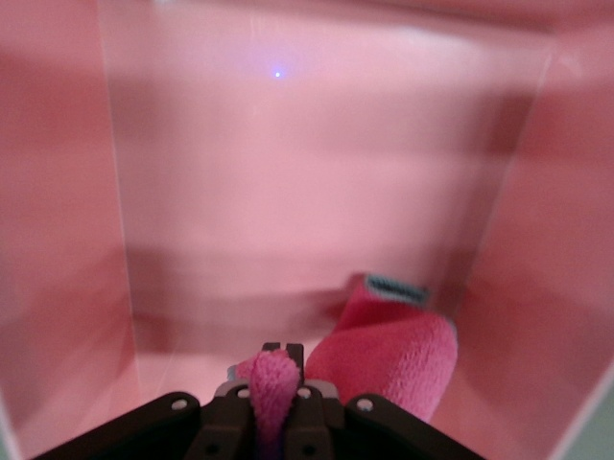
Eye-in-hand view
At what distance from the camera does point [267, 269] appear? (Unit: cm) Depth: 23.4 cm.
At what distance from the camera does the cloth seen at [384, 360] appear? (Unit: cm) Depth: 16.2 cm.
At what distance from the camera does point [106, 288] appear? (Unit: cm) Depth: 20.9 cm.
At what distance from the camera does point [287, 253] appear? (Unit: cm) Depth: 23.0 cm.
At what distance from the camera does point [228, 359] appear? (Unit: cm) Depth: 26.6 cm.
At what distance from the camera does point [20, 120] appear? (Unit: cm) Depth: 13.5 cm.
